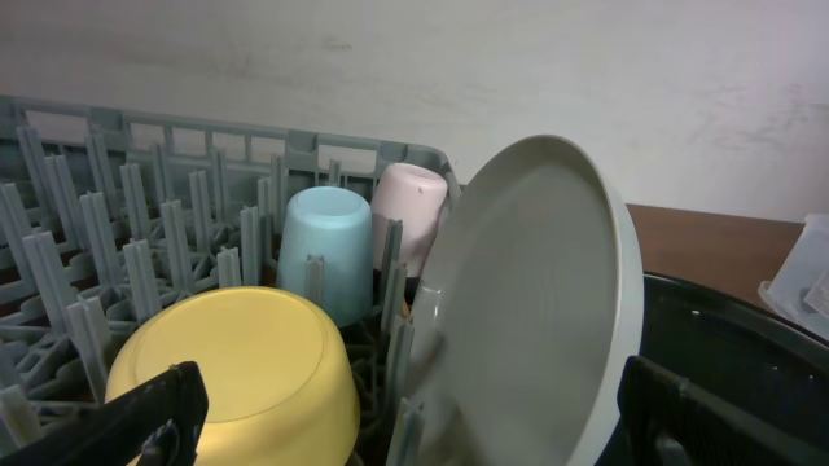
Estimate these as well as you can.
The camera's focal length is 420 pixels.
How far ahead of your fingertips is the bowl seen at (233, 376), counting only the way the gripper faces? Tell me briefly.
Looks like 60 millimetres.

In which lateral direction, left or right, does the bowl seen at (233, 376) sit relative to the gripper? Tell me briefly.
Left, I think.

